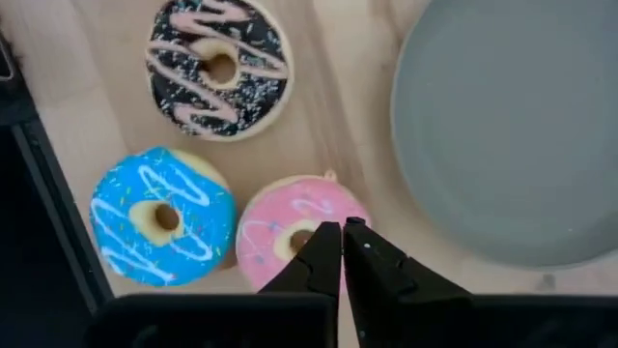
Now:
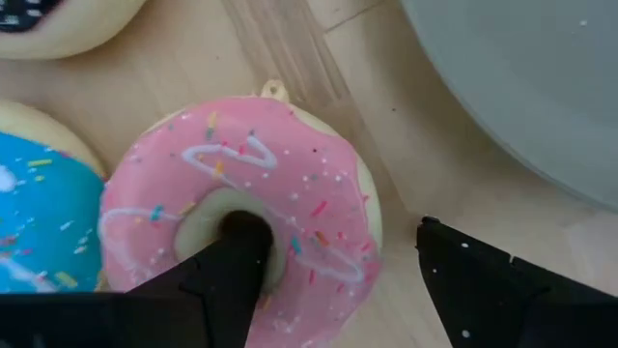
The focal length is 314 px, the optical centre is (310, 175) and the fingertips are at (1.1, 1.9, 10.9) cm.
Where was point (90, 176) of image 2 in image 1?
[232, 201]
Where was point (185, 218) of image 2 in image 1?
[284, 230]
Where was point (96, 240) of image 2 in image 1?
[234, 233]
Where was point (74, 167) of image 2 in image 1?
[228, 196]
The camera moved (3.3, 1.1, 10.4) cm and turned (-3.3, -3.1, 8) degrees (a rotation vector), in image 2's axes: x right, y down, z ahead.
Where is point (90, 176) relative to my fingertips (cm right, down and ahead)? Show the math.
In image 1: (232, 201)
Lens distortion: small
Without the rotation = (232, 201) rotated by (3.3, 3.1, -8) degrees = (253, 192)
Shift in x = 253 − 90 = 163 px
Pixels from centre = 253 − 310 = -57 px
Depth = (focal length × move right − pixels from centre × move ahead) ÷ shift = (314 × 3.3 − (-57) × 10.4) ÷ 163 = (1036.2 − (-592.8)) ÷ 163 = 1629 ÷ 163 = 10.0 cm
Right of the camera = (x − centre x) × depth ÷ focal length = (90 − 310) × 10.0 ÷ 314 = -7.0 cm
Down from the camera = (y − centre y) × depth ÷ focal length = (176 − 175) × 10.0 ÷ 314 = 0.0 cm
Offset = (right, down, depth) − fingertips = (-7.0, 0.0, 10.0) − (1.1, 1.9, 10.9) = (-8.1, -1.9, -0.9) cm
Between the fingers? no
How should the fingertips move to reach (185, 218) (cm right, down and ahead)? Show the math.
In image 1: (284, 230)
Lens distortion: small
Without the rotation = (284, 230) rotated by (3.3, 3.1, -8) degrees = (308, 213)
Shift in x = 308 − 185 = 123 px
Pixels from centre = 308 − 310 = -2 px
Depth = (focal length × move right − pixels from centre × move ahead) ÷ shift = (314 × 3.3 − (-2) × 10.4) ÷ 123 = (1036.2 − (-20.8)) ÷ 123 = 1057 ÷ 123 = 8.6 cm
Right of the camera = (x − centre x) × depth ÷ focal length = (185 − 310) × 8.6 ÷ 314 = -3.4 cm
Down from the camera = (y − centre y) × depth ÷ focal length = (218 − 175) × 8.6 ÷ 314 = 1.2 cm
Offset = (right, down, depth) − fingertips = (-3.4, 1.2, 8.6) − (1.1, 1.9, 10.9) = (-4.5, -0.7, -2.3) cm
Between the fingers? maybe
